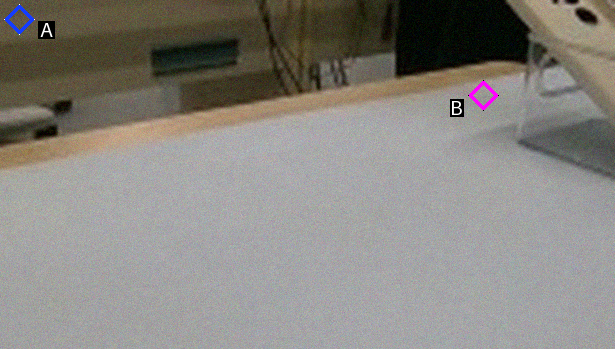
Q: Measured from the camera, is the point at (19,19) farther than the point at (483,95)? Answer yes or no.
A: Yes.
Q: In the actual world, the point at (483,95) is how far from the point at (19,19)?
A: Around 42.2 inches.
